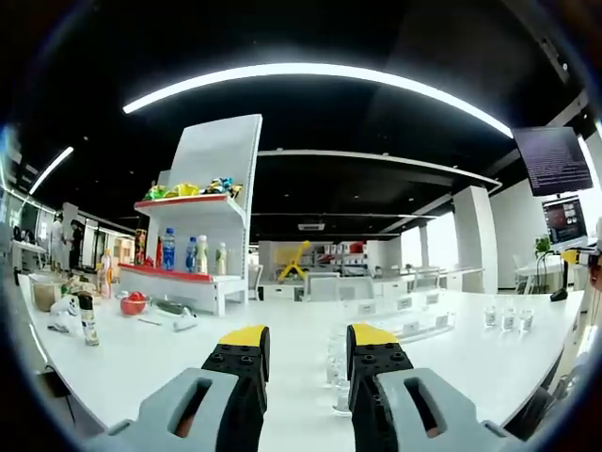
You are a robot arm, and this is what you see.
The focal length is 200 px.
Straight-line distance, the white tabletop at (188,353) to the spot at pixel (461,221): 524.2 centimetres.
The camera sees the white tabletop at (188,353) at a depth of 33.1 centimetres.
Seen from the camera, the spot at pixel (259,131) lies at a depth of 132.4 centimetres.
Comparing how far the spot at pixel (198,208) and the spot at pixel (461,221) are from the camera, the farther is the spot at pixel (461,221).
For the spot at pixel (299,150) versus the spot at pixel (229,157), closer to the camera is the spot at pixel (229,157).
